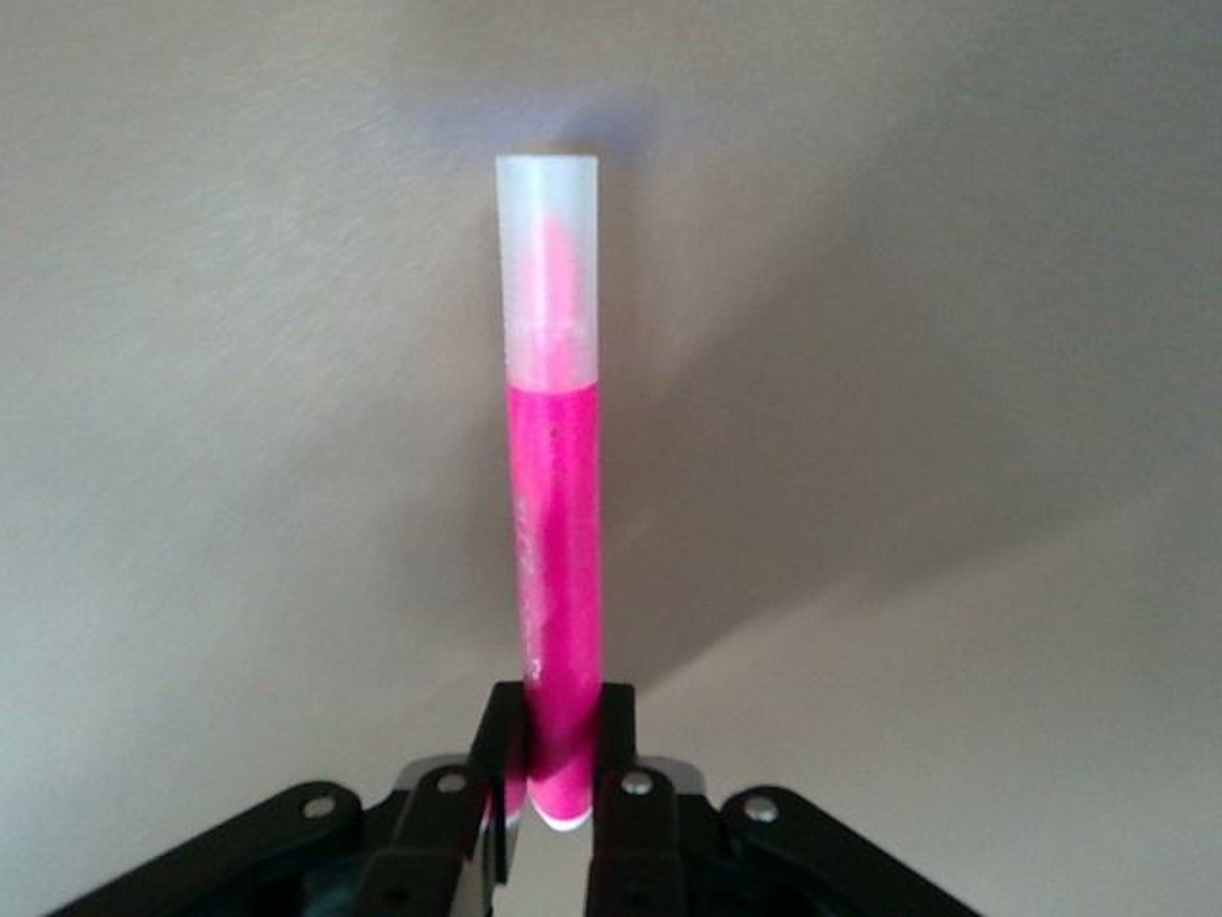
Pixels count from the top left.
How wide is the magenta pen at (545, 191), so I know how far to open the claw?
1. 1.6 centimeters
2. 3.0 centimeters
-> 1
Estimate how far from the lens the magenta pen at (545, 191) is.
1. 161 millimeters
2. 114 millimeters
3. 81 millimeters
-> 2
